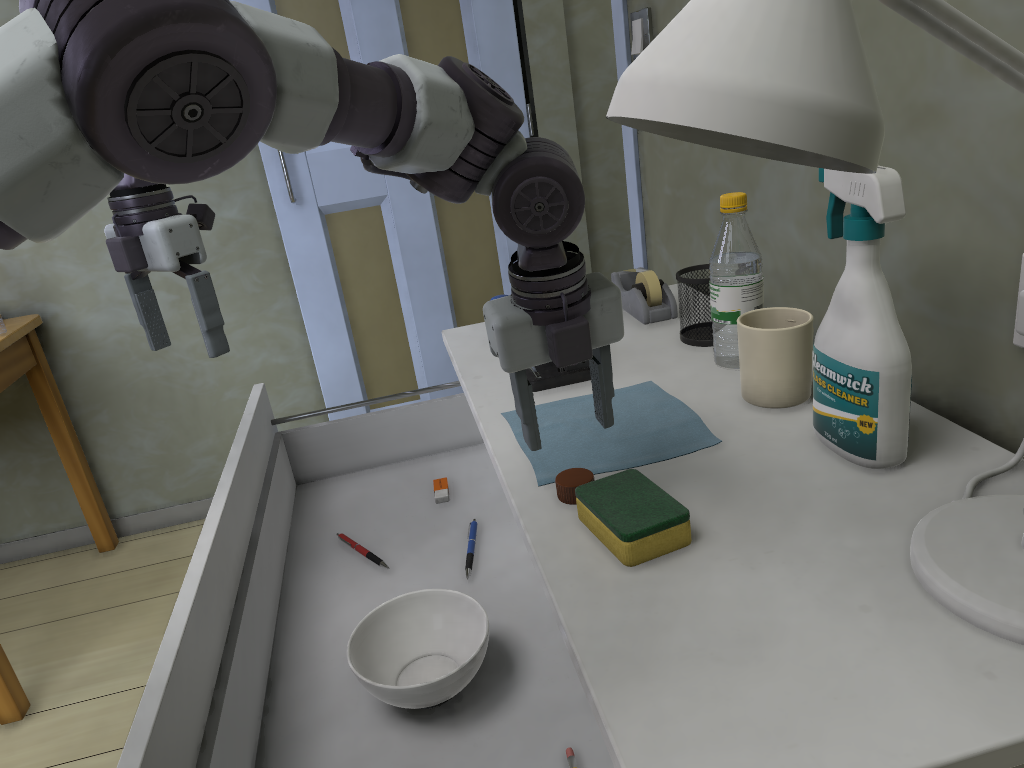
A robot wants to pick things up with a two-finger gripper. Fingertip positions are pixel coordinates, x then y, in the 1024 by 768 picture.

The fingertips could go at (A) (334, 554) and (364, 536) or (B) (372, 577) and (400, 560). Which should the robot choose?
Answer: A

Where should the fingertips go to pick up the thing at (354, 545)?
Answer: [[346, 561], [376, 544]]

